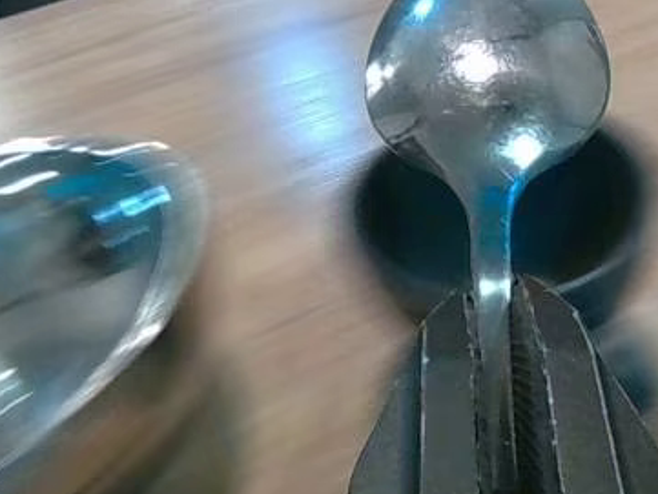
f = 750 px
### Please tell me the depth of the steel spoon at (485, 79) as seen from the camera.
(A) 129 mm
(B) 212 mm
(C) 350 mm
(A) 129 mm

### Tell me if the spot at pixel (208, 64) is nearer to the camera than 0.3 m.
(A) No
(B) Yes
(A) No

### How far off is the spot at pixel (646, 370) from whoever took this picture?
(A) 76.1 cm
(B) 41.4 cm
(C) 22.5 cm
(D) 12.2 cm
(C) 22.5 cm

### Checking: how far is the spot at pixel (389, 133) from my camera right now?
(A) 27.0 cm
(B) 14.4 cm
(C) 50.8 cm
(B) 14.4 cm

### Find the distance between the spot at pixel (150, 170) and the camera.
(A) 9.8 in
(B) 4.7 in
(A) 9.8 in

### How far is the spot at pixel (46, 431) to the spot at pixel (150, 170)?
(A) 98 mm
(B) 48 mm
(A) 98 mm

